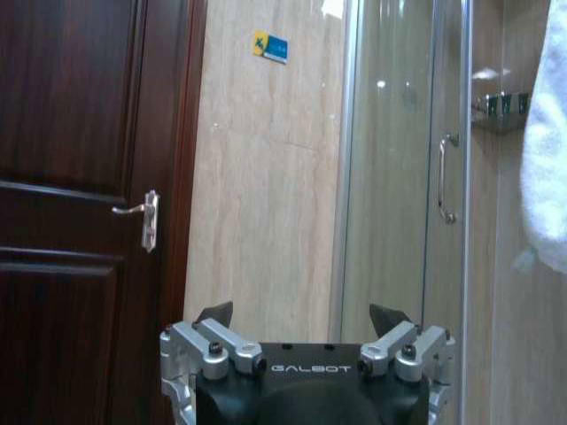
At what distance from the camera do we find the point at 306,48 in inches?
41.73

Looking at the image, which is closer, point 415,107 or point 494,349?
point 415,107

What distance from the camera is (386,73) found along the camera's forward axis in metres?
1.01

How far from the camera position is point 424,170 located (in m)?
0.75

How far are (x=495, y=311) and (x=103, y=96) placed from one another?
67.59 inches

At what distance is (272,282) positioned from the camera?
39.02 inches

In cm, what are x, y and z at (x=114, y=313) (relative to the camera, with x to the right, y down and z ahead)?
(-55.2, 23.5, 91.5)

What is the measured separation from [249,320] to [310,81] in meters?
0.67

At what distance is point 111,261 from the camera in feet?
3.00

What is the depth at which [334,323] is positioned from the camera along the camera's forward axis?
3.396 feet

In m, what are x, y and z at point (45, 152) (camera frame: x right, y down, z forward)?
(-0.727, -0.142, 0.861)

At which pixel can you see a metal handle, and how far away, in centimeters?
(150, 215), 94.4 centimeters

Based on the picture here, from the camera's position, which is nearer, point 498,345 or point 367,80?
point 367,80

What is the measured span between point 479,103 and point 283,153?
39.64 inches

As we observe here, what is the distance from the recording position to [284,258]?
1009 millimetres

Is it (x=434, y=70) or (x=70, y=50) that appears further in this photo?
(x=70, y=50)

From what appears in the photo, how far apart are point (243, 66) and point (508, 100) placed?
1.19 metres

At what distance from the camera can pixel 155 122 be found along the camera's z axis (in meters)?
0.97
